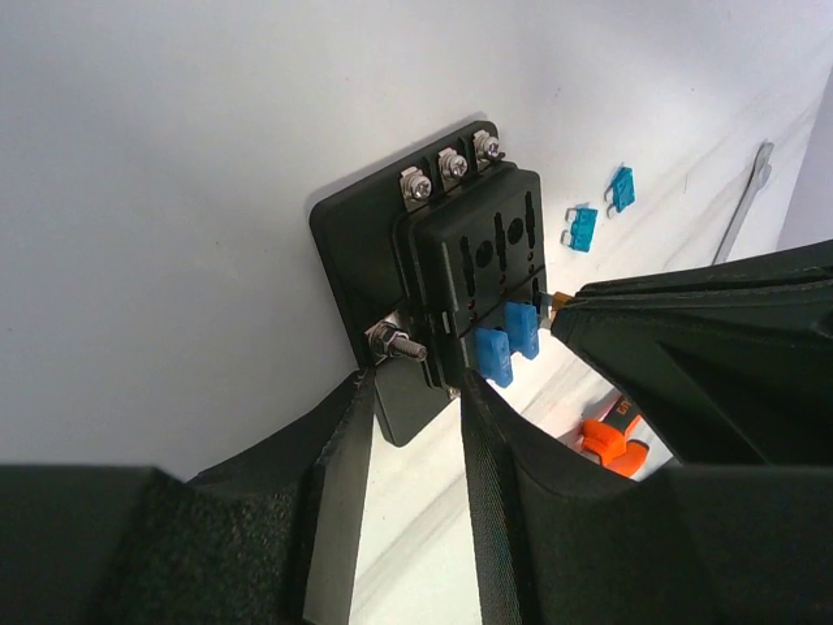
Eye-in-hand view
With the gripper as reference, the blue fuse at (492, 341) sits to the right.
